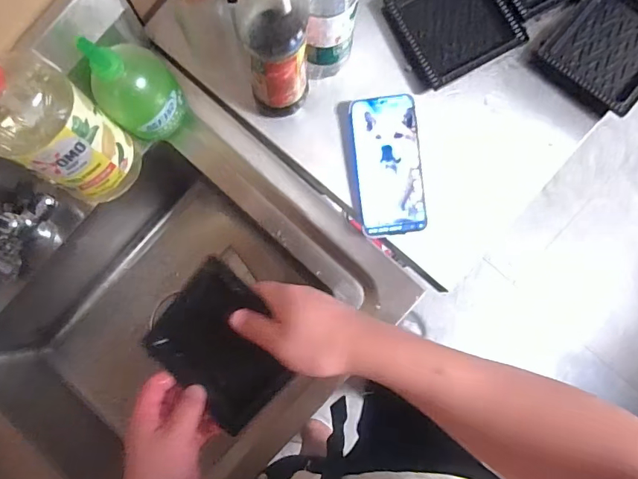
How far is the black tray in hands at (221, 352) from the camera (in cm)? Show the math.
Edges: (174, 294), (276, 395)
True size across the line of sight ~ 13.7 cm
Apparent size = sqrt((276 - 174)**2 + (395 - 294)**2) = 144 px
Focal length ~ 460 px
Depth = focal length * true size / apparent size = 460 * 13.7 / 144 = 43.8 cm
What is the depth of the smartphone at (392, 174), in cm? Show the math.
Edges: (380, 96), (394, 235)
True size across the line of sight ~ 16.5 cm
Apparent size = sqrt((394 - 380)**2 + (235 - 96)**2) = 140 px
Depth = focal length * true size / apparent size = 460 * 16.5 / 140 = 54.2 cm
